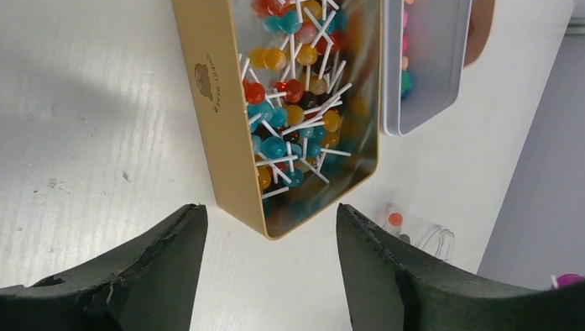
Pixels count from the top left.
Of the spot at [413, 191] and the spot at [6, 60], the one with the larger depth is the spot at [413, 191].
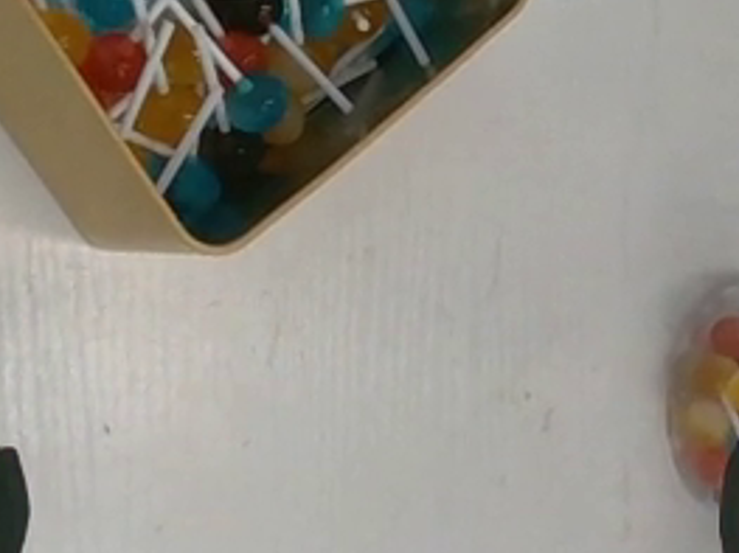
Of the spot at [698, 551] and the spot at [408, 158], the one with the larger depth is the spot at [698, 551].
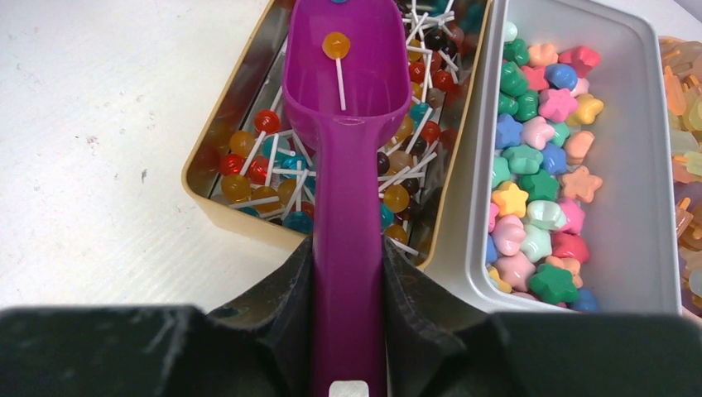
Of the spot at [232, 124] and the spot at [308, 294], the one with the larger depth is the spot at [232, 124].
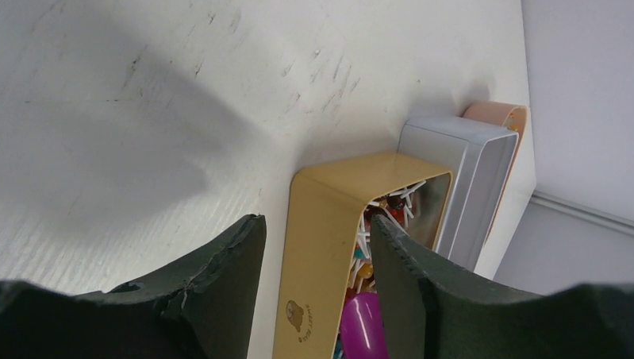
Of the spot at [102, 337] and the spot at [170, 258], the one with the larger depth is the spot at [170, 258].
